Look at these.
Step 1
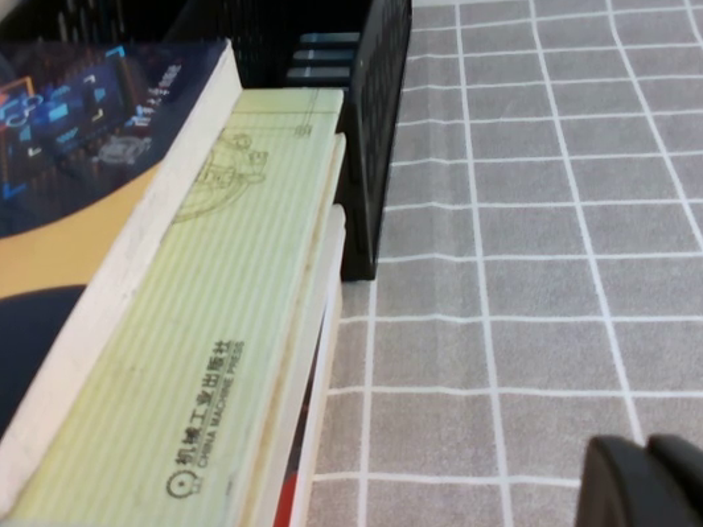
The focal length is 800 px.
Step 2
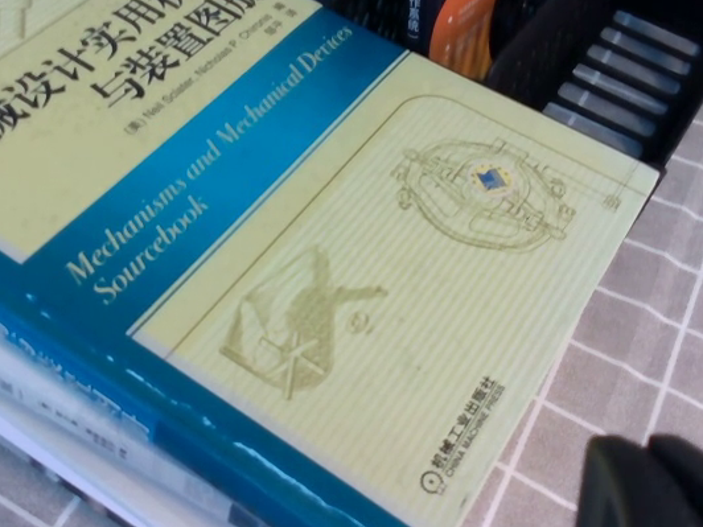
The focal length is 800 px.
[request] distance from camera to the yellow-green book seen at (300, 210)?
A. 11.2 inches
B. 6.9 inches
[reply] A.
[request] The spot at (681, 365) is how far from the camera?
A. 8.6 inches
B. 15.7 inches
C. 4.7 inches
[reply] B.
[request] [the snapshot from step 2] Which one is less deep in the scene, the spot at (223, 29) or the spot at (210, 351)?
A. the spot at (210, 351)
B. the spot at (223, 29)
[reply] A.
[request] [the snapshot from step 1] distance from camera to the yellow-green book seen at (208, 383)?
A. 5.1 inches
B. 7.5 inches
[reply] B.
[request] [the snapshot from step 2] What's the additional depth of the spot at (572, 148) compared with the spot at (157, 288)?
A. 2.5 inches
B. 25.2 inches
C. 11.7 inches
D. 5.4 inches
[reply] A.
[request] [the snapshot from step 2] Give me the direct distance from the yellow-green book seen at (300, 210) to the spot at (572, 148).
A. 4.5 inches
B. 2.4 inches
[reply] A.
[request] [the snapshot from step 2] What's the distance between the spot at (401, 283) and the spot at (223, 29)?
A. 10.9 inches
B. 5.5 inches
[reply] B.
